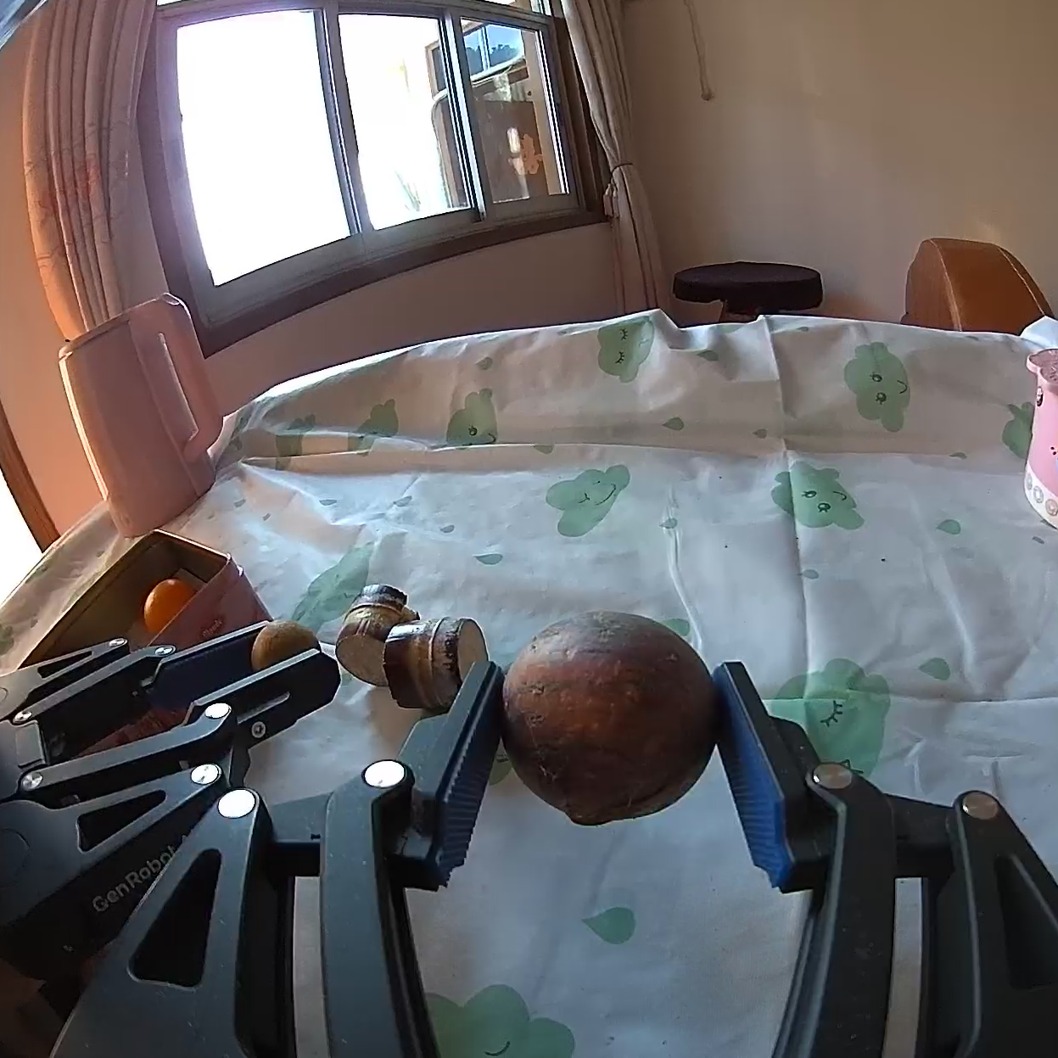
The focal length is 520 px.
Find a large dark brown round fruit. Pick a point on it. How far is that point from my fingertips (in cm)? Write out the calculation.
Where the fingertips would meet: pixel (608, 683), depth ~ 12.9 cm
Large dark brown round fruit: pixel (609, 715), depth ~ 9.3 cm
Ahead = object depth - fingertip depth = 9.3 - 12.9 = -3.6 cm
Right of the fingertips ~ 0.0 cm
Down from the fingertips ~ -0.4 cm
Distance = sqrt(ahead**2 + right**2 + down**2) = sqrt((-3.6)**2 + 0.0**2 + (-0.4)**2) = 3.6 cm
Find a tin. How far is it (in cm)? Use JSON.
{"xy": [213, 605], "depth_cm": 19.4}
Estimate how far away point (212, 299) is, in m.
0.882
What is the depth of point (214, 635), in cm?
19.4
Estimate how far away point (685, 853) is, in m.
0.129
